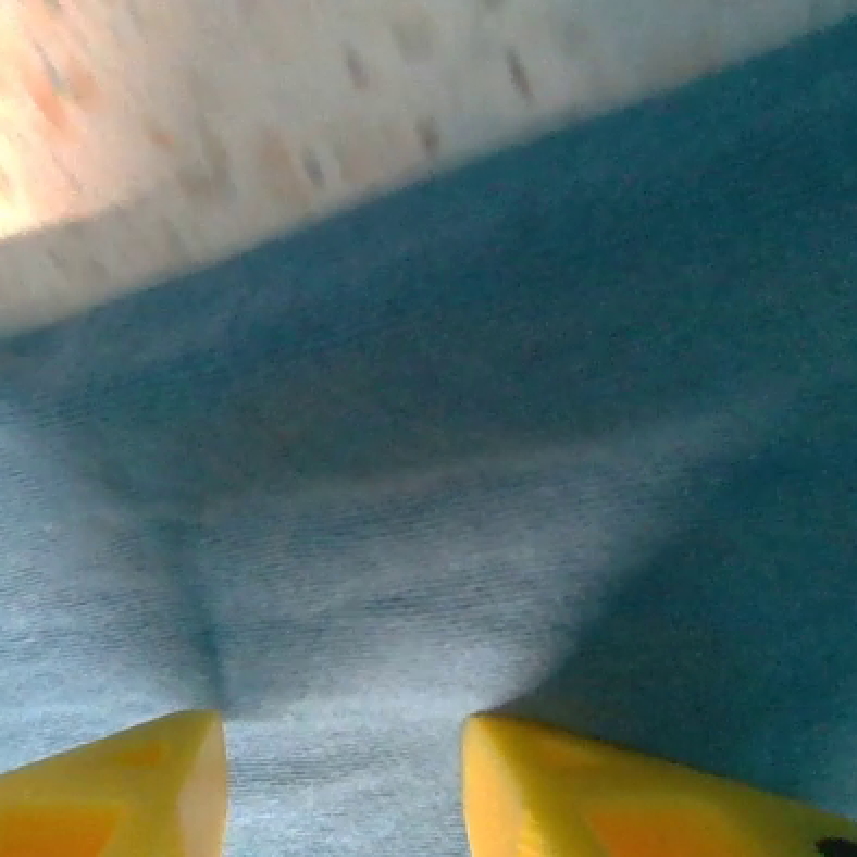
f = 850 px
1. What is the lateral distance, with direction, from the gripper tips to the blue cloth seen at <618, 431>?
right 2.2 centimetres
